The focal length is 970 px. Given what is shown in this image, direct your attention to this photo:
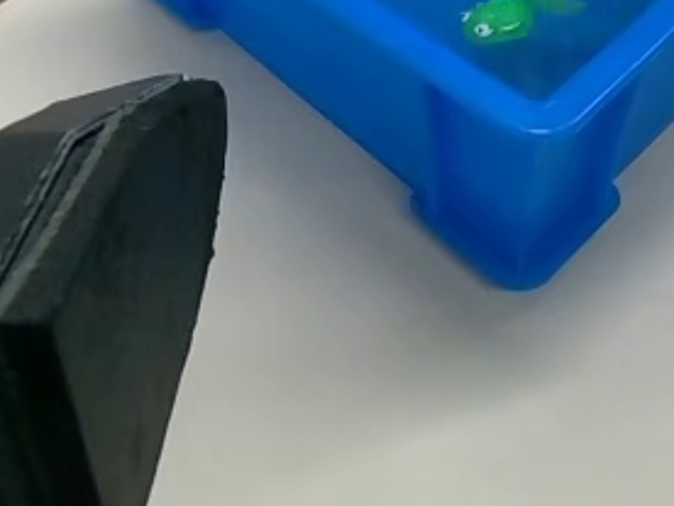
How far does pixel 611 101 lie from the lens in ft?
0.687

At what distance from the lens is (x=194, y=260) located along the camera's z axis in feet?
0.302

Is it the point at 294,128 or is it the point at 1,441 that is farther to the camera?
the point at 294,128

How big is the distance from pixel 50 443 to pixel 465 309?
201 mm

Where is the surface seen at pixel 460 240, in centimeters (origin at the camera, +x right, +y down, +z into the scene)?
(3.3, -0.3, 25.7)

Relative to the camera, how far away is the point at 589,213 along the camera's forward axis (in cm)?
25.5

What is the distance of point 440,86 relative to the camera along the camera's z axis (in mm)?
203

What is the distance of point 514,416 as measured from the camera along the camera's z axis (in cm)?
24.5

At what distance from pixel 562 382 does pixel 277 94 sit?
0.125 metres

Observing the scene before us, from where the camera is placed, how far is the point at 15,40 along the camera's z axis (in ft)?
1.043

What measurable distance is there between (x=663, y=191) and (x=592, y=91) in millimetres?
86

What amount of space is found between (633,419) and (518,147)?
0.084 m

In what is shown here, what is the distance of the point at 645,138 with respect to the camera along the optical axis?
0.855 feet

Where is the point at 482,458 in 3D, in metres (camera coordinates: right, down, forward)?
(0.036, 0.051, 0.241)

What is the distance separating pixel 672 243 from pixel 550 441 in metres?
0.067

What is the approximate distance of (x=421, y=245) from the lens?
0.270m

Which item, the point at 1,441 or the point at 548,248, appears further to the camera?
the point at 548,248

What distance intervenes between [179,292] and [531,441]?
0.172 metres

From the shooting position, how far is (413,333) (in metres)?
0.258

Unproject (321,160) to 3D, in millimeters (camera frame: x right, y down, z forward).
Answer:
(-5, -28, 288)
